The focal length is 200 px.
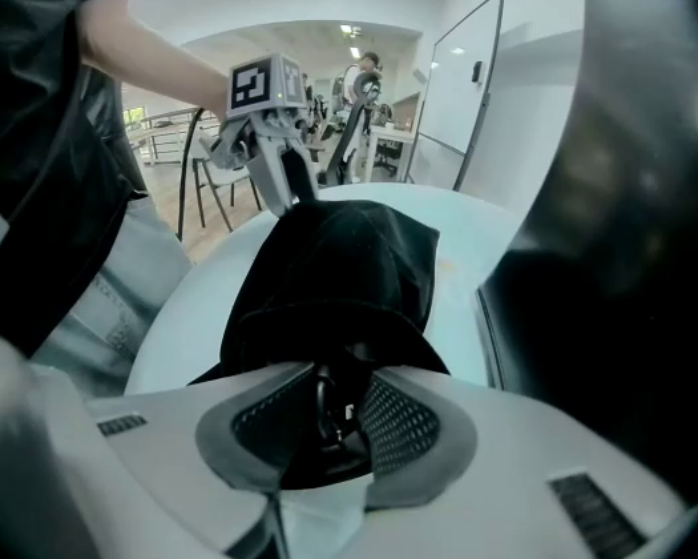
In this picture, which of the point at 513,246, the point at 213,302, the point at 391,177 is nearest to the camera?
the point at 513,246

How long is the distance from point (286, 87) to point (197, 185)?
67.98 inches

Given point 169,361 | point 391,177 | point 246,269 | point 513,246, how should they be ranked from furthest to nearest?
point 391,177 > point 246,269 > point 513,246 > point 169,361

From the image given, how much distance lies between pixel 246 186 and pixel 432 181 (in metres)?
2.229

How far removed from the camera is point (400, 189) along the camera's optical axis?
510mm

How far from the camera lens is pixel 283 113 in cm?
18.2

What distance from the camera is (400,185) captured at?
1.754 ft

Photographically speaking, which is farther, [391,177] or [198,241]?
[391,177]

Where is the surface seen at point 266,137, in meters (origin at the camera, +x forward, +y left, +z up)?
(0.179, 0.091, 0.157)

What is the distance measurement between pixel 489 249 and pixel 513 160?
97.3cm

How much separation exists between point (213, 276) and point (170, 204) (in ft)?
9.252

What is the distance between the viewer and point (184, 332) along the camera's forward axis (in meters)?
0.158

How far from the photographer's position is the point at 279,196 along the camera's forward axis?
21.4 cm

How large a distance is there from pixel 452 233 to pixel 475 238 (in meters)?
0.052

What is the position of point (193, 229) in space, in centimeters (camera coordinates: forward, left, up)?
(156.8, 149.7, 45.2)

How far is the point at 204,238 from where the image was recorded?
1.493 m

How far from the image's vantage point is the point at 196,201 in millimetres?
1928

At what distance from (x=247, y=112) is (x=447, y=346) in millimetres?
320

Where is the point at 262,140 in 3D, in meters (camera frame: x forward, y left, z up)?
(0.176, 0.094, 0.151)

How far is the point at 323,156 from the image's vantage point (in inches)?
54.83

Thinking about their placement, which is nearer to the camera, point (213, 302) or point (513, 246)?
point (513, 246)

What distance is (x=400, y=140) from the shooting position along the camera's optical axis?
1.976 m

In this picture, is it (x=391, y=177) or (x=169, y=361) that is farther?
(x=391, y=177)
